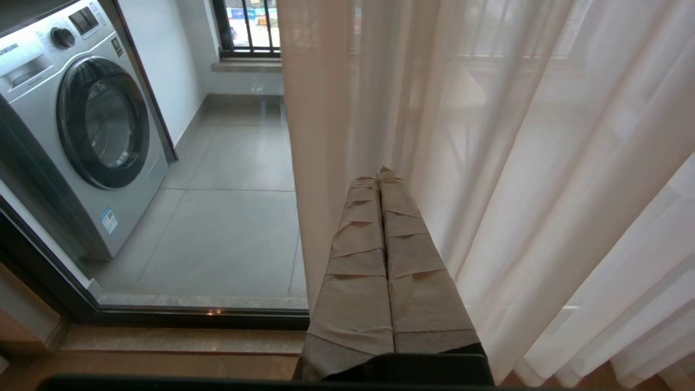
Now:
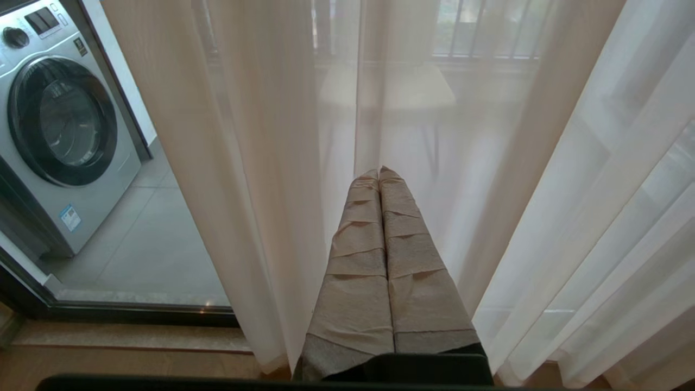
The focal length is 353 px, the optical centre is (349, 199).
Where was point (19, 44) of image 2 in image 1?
[66, 45]
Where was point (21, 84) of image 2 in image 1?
[67, 86]
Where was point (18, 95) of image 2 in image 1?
[65, 97]
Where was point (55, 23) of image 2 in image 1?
[95, 22]
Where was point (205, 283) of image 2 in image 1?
[246, 285]
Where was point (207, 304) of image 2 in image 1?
[252, 306]
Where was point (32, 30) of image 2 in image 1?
[75, 30]
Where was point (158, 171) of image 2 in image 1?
[185, 172]
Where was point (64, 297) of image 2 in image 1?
[106, 301]
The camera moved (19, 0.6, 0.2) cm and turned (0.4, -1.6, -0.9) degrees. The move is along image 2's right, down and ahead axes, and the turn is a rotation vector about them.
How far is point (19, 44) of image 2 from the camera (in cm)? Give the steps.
In image 1: (66, 45)
Lens distortion: small
Corrected for the turn = (66, 45) rotated by (-0.4, 1.6, 0.9) degrees = (85, 47)
Parallax in x = 85 − 19 = 66 px
Pixels from centre = 85 − 349 = -264 px
Depth = (focal length × move right − pixels from centre × move ahead) ÷ parallax = (353 × 19 − (-264) × 0.2) ÷ 66 = (6707 − (-52.8)) ÷ 66 = 6759.8 ÷ 66 = 102.4 cm
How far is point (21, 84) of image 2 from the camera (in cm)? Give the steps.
In image 1: (67, 86)
Lens distortion: small
Corrected for the turn = (67, 86) rotated by (-0.4, 1.6, 0.9) degrees = (85, 87)
Parallax in x = 85 − 21 = 64 px
Pixels from centre = 85 − 349 = -264 px
Depth = (focal length × move right − pixels from centre × move ahead) ÷ parallax = (353 × 19 − (-264) × 0.2) ÷ 64 = (6707 − (-52.8)) ÷ 64 = 6759.8 ÷ 64 = 105.6 cm
